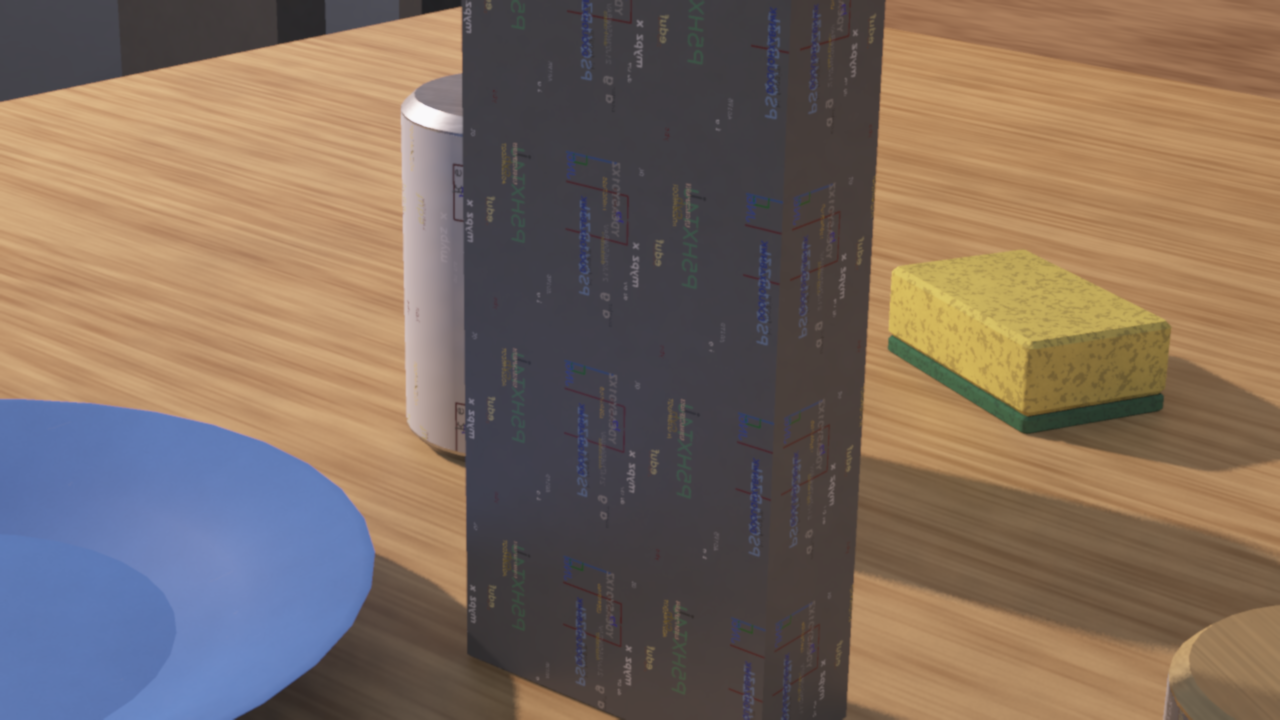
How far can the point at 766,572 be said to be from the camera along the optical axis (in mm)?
527

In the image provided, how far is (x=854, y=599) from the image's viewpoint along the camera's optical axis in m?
0.64

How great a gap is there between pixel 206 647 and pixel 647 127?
0.18 metres

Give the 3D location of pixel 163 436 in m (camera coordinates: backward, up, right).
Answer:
(-0.678, -0.022, -0.139)

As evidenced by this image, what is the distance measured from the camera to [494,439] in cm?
57.1

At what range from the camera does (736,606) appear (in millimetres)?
535

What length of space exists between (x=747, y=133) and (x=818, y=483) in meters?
0.09

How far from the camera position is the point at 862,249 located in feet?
1.73

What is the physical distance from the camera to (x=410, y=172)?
0.70 meters

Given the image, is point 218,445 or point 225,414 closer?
point 218,445

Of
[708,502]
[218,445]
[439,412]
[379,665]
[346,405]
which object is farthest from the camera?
[346,405]

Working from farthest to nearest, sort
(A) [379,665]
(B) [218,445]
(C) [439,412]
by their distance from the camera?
1. (C) [439,412]
2. (B) [218,445]
3. (A) [379,665]

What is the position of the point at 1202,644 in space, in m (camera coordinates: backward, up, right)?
(-0.537, -0.066, 0.130)

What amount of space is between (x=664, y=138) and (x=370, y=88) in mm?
678

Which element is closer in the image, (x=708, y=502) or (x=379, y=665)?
(x=708, y=502)

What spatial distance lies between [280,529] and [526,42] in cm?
17.1

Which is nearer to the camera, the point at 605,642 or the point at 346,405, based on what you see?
the point at 605,642

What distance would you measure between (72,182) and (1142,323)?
48.0 centimetres

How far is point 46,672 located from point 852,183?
0.24m

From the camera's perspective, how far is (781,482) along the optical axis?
522 mm

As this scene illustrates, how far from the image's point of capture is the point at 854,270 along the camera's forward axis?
0.53 m

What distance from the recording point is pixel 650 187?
1.701 ft

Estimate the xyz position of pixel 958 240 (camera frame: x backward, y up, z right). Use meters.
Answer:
(-0.946, 0.049, 0.130)
